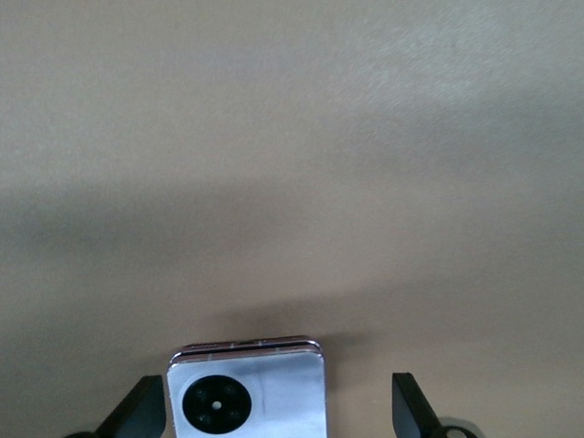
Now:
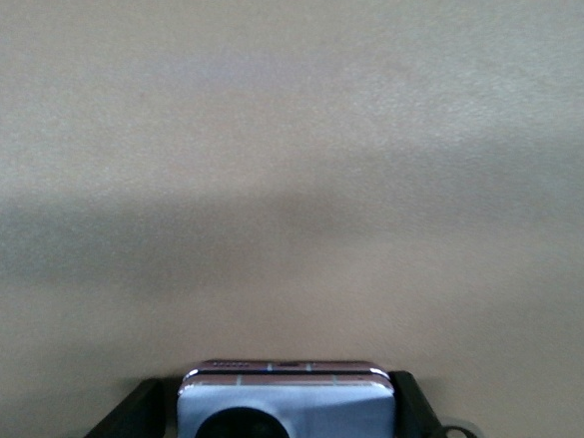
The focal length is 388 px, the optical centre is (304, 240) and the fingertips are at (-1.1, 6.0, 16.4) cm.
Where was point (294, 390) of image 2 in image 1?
[249, 360]
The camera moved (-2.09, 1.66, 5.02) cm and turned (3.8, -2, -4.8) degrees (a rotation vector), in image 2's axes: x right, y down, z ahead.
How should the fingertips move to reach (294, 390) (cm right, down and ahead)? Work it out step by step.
Match in image 1: (249, 360)
Lens distortion: small
Without the rotation = (249, 360) rotated by (-3.8, 2, 4.8) degrees = (251, 384)
Disparity in x = 251 - 294 = -43 px
Pixels from centre = 251 - 304 = -53 px
Depth = (focal length * move right - pixels from centre * move ahead) / disparity = (388 * (-2.09) - (-53) * 5.02) / (-43) = (-810.92 - (-266.06)) / (-43) = -544.86 / (-43) = 12.7 cm
Right of the camera = (x - centre x) * depth / focal length = (294 - 304) * 12.7 / 388 = -0.3 cm
Down from the camera = (y - centre y) * depth / focal length = (390 - 240) * 12.7 / 388 = 4.9 cm
From the fingertips = (right, down, depth) - fingertips = (-0.3, 4.9, 12.7) - (-1.1, 6.0, 16.4) = (0.8, -1.1, -3.7) cm
Between the fingers? maybe
